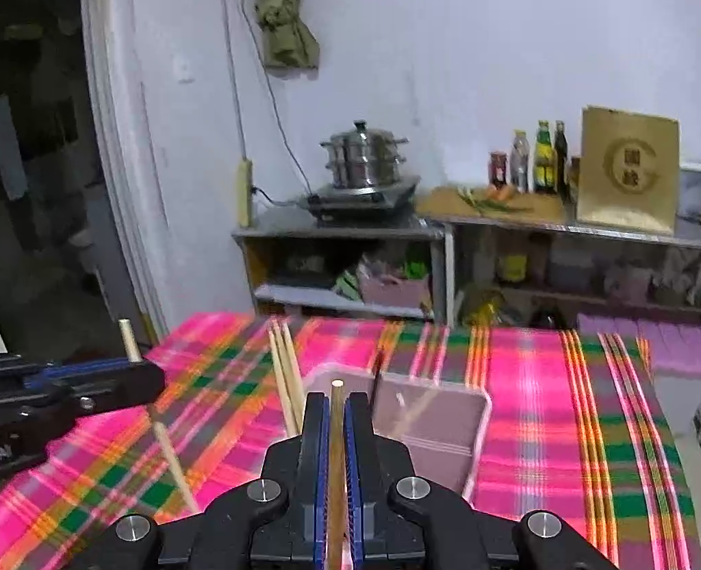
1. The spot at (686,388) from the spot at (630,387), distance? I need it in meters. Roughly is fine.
approx 0.91 meters
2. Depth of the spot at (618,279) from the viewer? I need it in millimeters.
About 1277 millimeters.
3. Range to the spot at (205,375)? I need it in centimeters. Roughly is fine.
Approximately 60 centimeters.
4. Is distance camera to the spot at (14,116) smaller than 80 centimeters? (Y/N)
N.
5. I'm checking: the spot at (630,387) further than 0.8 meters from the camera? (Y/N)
N.
